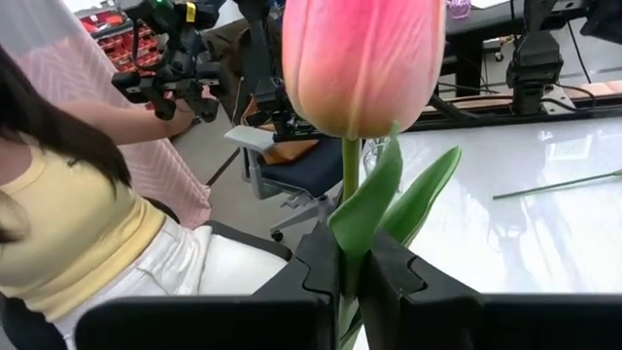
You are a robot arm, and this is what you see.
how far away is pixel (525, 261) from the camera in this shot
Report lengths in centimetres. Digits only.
43.2
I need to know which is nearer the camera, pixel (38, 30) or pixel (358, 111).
pixel (358, 111)
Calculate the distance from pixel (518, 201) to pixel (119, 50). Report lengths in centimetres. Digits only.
337.5
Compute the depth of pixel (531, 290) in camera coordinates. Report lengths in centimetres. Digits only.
39.7
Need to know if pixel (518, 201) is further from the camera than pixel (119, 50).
Nope
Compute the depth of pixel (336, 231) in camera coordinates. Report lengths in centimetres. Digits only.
8.7
